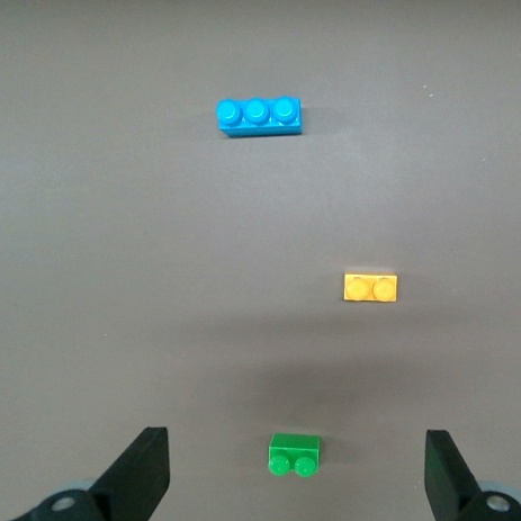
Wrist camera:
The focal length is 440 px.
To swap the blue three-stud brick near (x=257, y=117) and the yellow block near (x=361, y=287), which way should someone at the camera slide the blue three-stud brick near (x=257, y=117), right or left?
right
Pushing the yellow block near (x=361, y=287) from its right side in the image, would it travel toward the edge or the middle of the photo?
the middle
